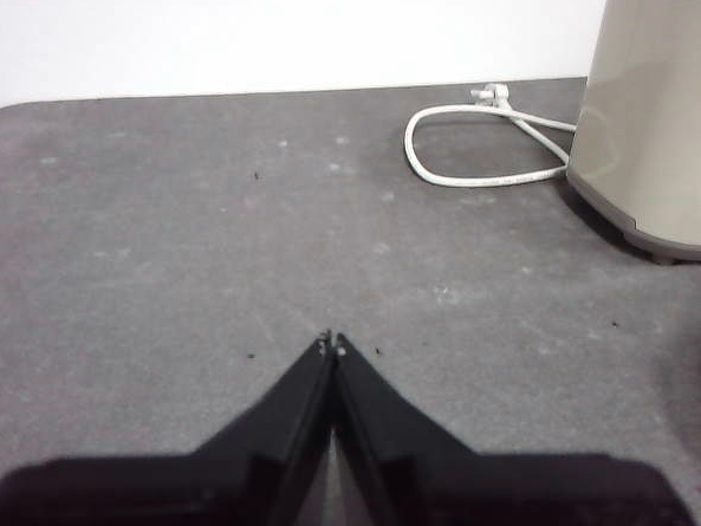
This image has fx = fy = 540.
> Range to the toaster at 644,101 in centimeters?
34.9 cm
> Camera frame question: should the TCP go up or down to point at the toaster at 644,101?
up
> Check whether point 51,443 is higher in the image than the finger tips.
no
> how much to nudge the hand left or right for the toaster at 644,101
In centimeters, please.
20.3 cm right
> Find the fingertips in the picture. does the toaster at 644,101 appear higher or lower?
higher
